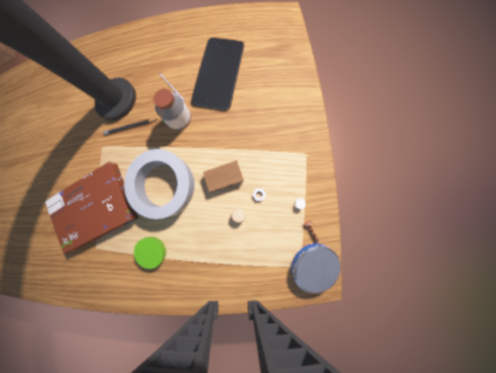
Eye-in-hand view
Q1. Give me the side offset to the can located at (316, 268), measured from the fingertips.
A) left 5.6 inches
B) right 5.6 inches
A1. B) right 5.6 inches

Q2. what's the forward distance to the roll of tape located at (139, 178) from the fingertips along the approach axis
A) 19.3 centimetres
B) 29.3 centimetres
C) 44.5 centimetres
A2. B) 29.3 centimetres

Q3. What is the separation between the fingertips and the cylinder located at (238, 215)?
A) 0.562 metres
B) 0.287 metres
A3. B) 0.287 metres

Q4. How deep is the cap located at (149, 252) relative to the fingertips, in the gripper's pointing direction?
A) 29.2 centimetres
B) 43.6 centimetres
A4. A) 29.2 centimetres

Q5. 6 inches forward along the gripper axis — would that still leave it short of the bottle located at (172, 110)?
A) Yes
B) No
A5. A) Yes

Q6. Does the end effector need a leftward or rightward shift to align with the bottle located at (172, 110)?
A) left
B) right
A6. A) left

